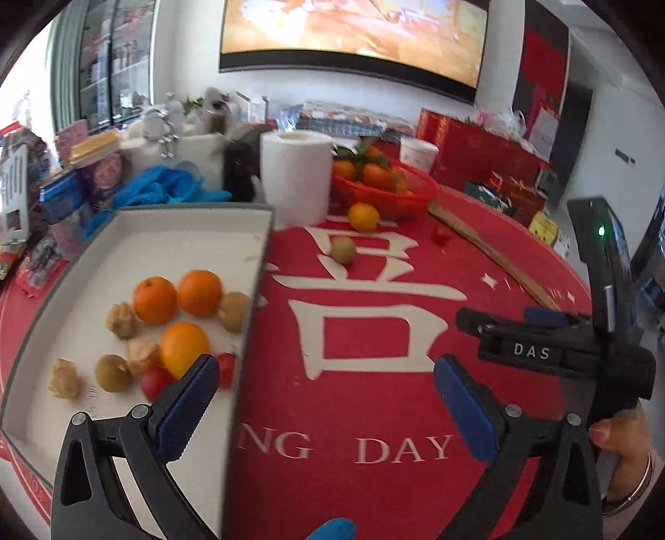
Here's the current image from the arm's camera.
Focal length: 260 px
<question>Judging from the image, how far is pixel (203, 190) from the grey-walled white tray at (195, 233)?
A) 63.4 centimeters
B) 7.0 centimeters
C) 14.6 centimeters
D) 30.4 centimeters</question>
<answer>B)</answer>
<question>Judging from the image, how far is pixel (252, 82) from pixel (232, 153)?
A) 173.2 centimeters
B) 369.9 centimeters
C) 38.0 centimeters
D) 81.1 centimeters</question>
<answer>A)</answer>
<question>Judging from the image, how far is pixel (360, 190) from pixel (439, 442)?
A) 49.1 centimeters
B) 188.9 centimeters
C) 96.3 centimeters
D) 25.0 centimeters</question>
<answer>D)</answer>
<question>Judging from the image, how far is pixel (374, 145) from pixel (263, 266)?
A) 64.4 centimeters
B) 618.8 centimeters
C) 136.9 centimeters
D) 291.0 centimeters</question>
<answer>C)</answer>
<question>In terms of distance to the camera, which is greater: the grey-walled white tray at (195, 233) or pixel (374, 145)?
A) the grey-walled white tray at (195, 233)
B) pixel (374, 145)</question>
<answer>B)</answer>
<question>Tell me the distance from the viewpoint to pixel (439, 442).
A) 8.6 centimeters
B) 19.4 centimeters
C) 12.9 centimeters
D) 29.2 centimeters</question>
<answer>C)</answer>
